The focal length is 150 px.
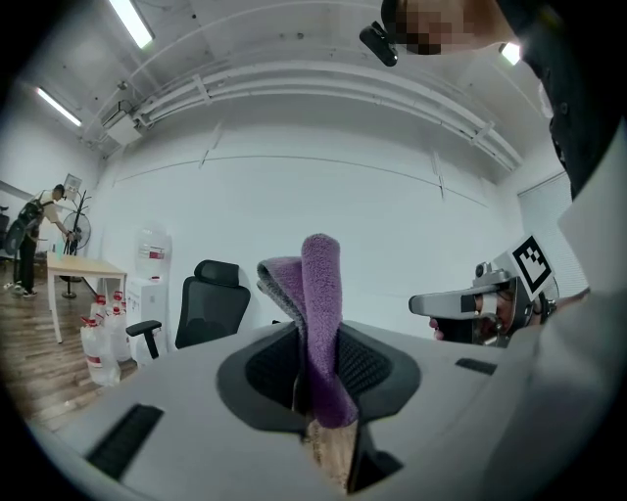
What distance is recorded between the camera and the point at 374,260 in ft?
3.476

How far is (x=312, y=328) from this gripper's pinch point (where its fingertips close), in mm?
25

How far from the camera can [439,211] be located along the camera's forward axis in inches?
43.47

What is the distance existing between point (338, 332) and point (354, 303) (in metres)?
1.029

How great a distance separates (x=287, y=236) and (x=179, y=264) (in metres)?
1.046

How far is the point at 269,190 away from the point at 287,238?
1.455ft

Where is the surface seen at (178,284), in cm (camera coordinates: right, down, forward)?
(-121.9, 30.2, 104.9)

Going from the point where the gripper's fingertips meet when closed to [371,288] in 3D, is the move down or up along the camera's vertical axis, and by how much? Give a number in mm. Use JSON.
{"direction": "down", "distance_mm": 223}

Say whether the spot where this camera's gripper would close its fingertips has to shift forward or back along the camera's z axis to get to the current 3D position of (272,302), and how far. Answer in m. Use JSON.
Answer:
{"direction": "forward", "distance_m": 0.918}

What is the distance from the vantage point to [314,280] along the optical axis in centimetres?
9.2

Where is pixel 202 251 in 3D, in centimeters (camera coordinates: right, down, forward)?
(-94.2, 0.8, 108.3)

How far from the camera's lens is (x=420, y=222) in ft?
3.586

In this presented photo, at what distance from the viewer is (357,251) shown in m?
1.069

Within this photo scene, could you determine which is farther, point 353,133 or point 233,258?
point 353,133

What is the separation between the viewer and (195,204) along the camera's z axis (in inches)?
45.07

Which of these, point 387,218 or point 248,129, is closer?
point 387,218

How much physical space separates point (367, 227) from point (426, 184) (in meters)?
0.804

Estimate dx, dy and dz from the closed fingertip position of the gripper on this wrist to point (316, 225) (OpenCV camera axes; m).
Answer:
(0.017, -0.245, 0.987)

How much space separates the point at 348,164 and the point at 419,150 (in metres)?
0.897

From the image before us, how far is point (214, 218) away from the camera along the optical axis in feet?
3.676

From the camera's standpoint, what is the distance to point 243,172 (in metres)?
1.176

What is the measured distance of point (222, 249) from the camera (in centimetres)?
108.4

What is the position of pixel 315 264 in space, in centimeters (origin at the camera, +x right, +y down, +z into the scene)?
(0.2, 0.9, 9.4)

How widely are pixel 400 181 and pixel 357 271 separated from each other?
903 mm

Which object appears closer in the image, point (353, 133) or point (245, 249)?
point (245, 249)
